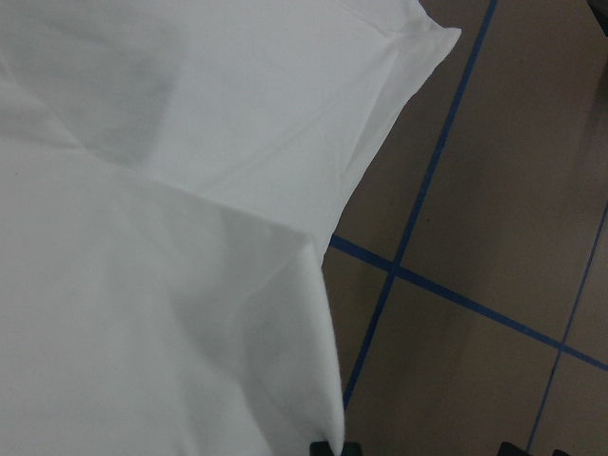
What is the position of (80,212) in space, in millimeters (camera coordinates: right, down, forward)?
(-122, -8, 242)

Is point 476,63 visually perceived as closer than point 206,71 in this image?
No

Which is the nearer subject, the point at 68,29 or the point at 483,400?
the point at 68,29

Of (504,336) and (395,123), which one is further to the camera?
(504,336)

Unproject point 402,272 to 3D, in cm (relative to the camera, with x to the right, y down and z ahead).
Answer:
(9.2, 4.2, 41.3)

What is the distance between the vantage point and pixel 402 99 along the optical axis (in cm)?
35.6

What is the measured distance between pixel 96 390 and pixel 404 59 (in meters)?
0.324

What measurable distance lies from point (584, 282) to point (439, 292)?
0.350 m

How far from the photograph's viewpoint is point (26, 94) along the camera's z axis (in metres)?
0.220

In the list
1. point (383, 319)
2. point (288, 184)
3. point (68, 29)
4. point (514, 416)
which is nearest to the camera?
point (68, 29)

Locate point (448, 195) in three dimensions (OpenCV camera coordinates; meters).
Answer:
(0.142, -0.032, 0.436)

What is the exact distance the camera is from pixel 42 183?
0.229m

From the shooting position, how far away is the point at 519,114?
48.9 cm

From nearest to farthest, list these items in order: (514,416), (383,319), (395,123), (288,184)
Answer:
(288,184), (395,123), (383,319), (514,416)

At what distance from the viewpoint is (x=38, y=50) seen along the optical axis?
0.726 ft

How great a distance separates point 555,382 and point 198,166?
63.4cm

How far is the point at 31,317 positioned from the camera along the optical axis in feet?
0.771

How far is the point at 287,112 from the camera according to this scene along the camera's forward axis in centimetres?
31.0

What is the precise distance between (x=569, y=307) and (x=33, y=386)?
2.188 feet

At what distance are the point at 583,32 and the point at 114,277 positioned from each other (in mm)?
604

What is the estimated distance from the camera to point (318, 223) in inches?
13.18

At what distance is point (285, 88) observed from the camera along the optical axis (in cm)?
30.7

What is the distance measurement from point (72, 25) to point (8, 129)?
6.3cm
